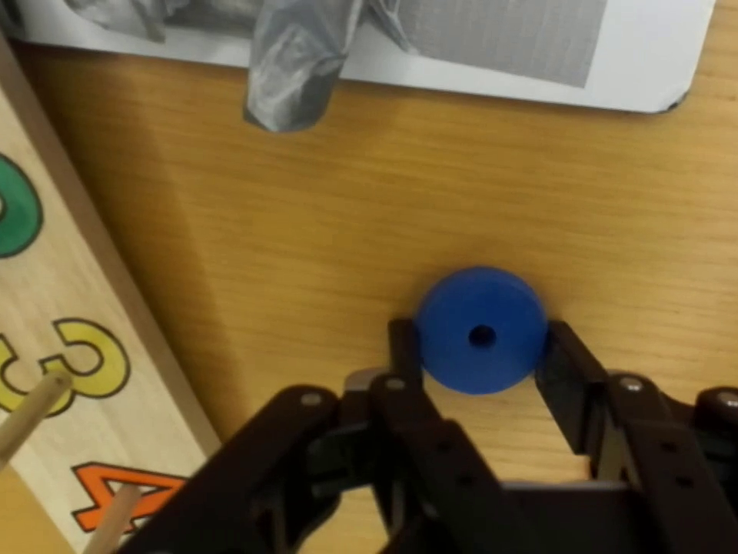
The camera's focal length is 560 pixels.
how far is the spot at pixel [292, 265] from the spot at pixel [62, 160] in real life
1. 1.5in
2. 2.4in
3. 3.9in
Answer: 2.
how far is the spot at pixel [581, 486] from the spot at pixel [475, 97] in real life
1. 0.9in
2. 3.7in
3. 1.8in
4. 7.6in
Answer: 2.
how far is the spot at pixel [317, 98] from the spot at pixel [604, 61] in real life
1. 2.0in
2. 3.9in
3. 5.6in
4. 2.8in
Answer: 4.
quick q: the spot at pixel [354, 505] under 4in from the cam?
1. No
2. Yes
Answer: 1.
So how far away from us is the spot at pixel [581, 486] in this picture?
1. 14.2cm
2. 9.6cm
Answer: 2.
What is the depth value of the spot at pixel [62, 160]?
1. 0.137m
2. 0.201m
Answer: 1.
